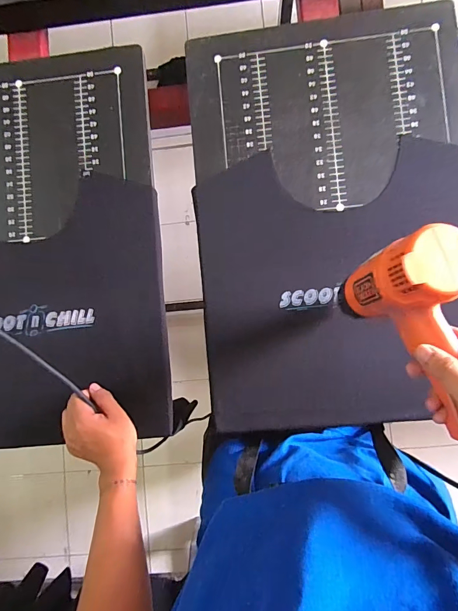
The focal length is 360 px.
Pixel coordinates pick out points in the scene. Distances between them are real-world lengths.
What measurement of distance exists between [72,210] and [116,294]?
5.98 inches

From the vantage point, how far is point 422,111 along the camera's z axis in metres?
0.55

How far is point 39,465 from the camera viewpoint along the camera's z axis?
4.718ft

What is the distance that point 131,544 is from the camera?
41.8cm

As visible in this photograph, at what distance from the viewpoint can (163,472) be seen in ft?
4.66

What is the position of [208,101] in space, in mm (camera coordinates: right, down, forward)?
(-32, -309, 563)

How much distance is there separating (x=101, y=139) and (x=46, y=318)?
0.29m

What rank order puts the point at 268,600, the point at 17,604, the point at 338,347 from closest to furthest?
the point at 268,600, the point at 338,347, the point at 17,604

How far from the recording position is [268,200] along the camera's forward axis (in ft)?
1.79

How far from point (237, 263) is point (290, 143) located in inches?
7.72

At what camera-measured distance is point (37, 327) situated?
54.3 centimetres

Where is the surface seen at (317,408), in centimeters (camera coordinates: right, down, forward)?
(12.6, 14.8, 52.2)

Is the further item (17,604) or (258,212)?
(17,604)

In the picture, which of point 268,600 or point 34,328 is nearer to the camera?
point 268,600

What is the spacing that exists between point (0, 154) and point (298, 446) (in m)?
0.62

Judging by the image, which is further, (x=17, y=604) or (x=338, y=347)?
(x=17, y=604)

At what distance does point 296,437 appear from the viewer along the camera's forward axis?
0.50 meters

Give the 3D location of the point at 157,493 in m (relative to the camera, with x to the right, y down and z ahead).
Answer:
(-0.282, 0.744, 1.403)

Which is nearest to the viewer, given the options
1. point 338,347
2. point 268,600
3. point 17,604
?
point 268,600

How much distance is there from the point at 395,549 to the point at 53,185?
62.3cm

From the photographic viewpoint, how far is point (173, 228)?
866mm

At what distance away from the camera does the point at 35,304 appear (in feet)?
1.79

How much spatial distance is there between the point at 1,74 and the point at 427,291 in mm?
698
